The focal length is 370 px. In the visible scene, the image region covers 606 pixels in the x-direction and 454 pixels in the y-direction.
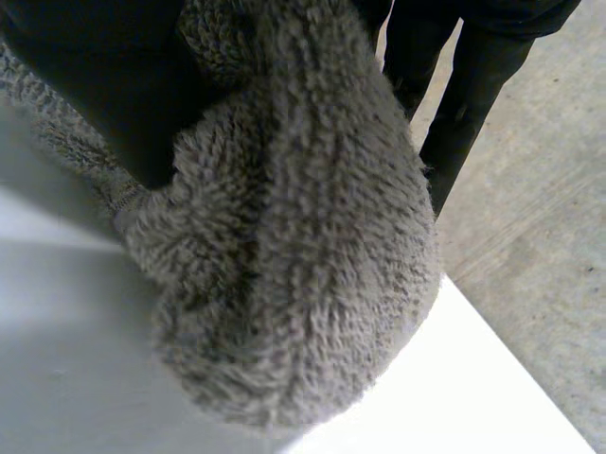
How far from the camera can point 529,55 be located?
23.29 inches

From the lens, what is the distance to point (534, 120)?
57.1 cm

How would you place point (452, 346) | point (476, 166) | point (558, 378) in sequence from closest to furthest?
point (452, 346)
point (558, 378)
point (476, 166)

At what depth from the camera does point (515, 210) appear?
0.565 meters

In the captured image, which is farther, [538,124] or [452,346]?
[538,124]

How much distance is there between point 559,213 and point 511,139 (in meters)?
0.136

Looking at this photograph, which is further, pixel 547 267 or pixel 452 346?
pixel 547 267

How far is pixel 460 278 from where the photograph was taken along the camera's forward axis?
1.945ft

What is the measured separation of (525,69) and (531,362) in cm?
44.9

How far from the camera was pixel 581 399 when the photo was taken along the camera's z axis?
48.0 centimetres

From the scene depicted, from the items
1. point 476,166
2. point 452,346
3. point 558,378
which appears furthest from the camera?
point 476,166

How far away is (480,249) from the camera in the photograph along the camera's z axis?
0.584 metres

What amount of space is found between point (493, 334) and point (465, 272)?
0.328 feet

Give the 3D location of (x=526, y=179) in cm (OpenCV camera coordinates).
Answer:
(34.5, -6.8, 56.3)

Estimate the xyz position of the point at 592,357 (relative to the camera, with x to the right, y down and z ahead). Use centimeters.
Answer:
(38.1, 17.5, 48.1)

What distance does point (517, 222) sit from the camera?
560 mm

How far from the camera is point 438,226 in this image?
62.7 cm

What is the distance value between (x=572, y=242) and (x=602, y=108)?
19.6 cm

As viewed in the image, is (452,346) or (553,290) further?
(553,290)

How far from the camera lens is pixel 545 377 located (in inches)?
19.86

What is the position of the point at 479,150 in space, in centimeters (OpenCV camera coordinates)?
(29.6, -12.1, 61.2)

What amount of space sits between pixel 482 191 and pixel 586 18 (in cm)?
29.3

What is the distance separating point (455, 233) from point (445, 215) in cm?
3.5
